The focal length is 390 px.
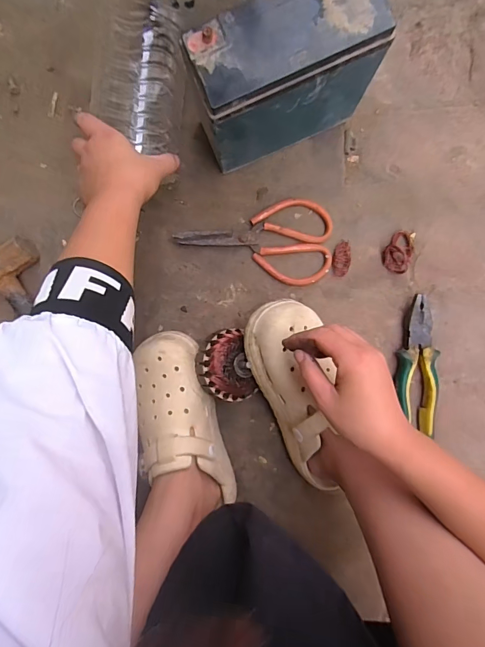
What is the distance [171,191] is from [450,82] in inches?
15.21

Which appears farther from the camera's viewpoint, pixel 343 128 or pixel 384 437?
pixel 343 128

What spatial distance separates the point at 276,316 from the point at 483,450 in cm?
35.7

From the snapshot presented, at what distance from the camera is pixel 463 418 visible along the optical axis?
1.728 ft

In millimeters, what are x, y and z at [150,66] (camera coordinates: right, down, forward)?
(-100, -279, 422)

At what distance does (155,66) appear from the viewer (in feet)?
1.40

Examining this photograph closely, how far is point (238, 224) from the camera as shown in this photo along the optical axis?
512 millimetres

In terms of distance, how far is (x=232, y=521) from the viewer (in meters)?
0.38

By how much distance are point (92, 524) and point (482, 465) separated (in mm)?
541

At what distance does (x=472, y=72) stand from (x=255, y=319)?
42.9 centimetres

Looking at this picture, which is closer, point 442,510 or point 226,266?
point 442,510

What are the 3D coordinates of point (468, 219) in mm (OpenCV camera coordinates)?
(295, -136, 510)

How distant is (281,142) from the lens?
487 millimetres

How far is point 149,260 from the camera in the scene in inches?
20.46

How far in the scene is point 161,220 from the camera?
51.5 centimetres

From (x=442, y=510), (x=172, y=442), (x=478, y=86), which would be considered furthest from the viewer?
(x=478, y=86)

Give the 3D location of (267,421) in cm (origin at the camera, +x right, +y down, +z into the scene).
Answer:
(3.5, 13.4, 53.4)

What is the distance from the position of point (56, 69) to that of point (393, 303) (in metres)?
0.54

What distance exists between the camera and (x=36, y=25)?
50.0cm

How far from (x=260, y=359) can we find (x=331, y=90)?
29.3 cm

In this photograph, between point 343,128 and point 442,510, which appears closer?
point 442,510

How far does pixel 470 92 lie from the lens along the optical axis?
0.50m

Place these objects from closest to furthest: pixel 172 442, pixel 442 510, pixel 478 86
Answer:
pixel 442 510 < pixel 172 442 < pixel 478 86
